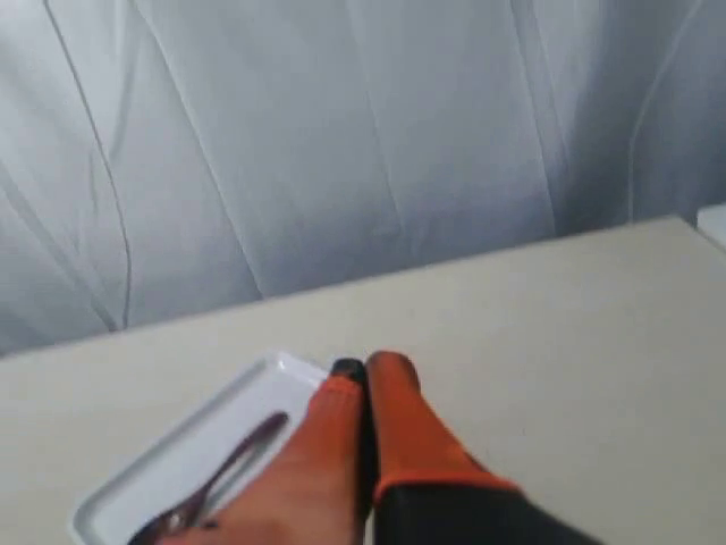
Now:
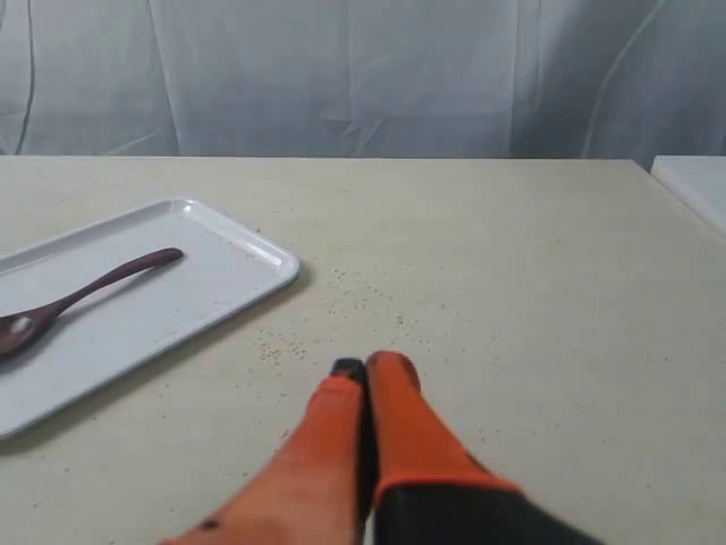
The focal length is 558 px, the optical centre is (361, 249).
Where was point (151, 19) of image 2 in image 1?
[216, 190]
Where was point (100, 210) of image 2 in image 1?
[209, 377]
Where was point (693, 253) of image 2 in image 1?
out of view
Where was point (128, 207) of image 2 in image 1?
[231, 369]
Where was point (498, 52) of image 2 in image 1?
[523, 145]
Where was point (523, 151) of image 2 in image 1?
[569, 221]
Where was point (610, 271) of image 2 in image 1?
[675, 358]
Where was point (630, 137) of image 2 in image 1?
[671, 187]
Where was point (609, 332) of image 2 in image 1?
[684, 429]
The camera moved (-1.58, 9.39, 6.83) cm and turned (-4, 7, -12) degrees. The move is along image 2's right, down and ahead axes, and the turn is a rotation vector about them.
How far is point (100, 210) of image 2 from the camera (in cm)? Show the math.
In image 1: (209, 377)
Lens distortion: small
With the camera's turn undone = (209, 377) rotated by (4, -7, 12) degrees = (115, 299)
Parallax in y = 299 - 210 = 89 px
Pixels from centre = 299 - 249 = 50 px
Depth = (focal length * move down - pixels from centre * move ahead) / parallax = (558 * 9.39 - 50 * 6.83) / 89 = (5239.62 - 341.5) / 89 = 4898.12 / 89 = 55.0 cm
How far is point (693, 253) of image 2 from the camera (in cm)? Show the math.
In image 1: out of view, so can't triangulate
Depth: about 51.9 cm
